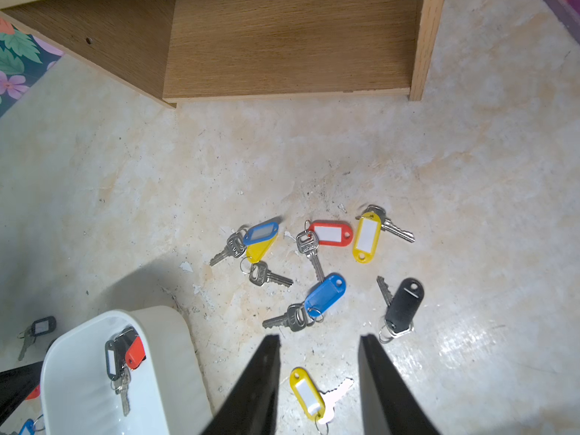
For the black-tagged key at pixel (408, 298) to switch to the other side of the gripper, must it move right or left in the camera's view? left
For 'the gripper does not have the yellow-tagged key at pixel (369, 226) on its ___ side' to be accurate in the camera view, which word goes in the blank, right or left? left
